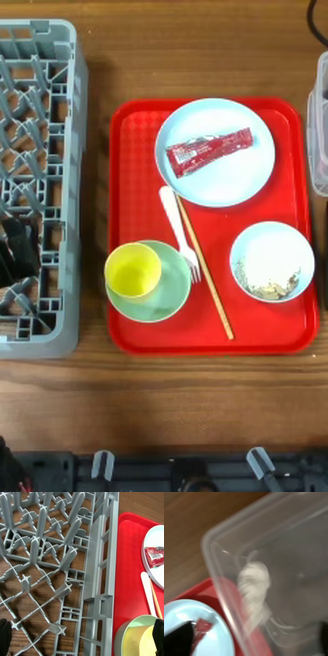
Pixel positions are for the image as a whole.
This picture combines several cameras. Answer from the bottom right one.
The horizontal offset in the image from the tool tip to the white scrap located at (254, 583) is 5 millimetres to the left.
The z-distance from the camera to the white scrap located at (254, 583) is 260 millimetres.
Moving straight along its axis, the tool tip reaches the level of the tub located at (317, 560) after 160 millimetres.
